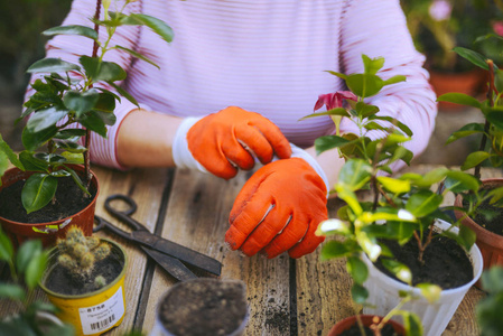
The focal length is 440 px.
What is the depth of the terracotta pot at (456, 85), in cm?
246.9
